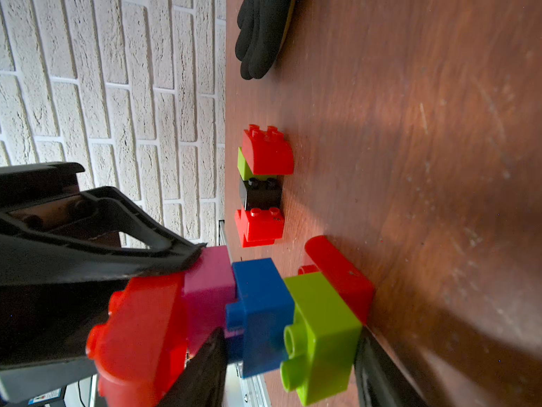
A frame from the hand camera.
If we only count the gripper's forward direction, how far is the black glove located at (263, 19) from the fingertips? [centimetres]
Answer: Around 13 cm.
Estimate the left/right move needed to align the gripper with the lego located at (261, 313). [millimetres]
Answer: 12 mm to the left.
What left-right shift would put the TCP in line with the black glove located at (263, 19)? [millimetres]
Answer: 21 mm to the left.
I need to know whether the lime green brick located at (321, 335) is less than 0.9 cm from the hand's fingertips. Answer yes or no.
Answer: No.
